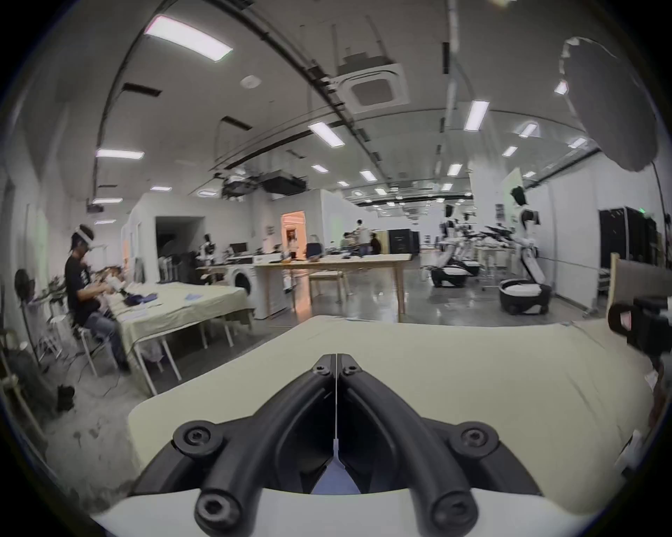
How far is the spot at pixel (354, 314) from where the picture was taken? Report lengths in metres.
That's 2.46 m.
What distance separates the spot at pixel (198, 320) from the camera? Report lengths in metres.
The spot at pixel (198, 320) sits about 1.21 m away.
Distance of the spot at pixel (279, 276) from the lens? Report lengths in metres.
Approximately 2.62 m.
How far would I have to move to get from the spot at pixel (311, 313) to the spot at pixel (279, 343) in a straight line? Report lengths in metres.
Best guess: 1.76 m.
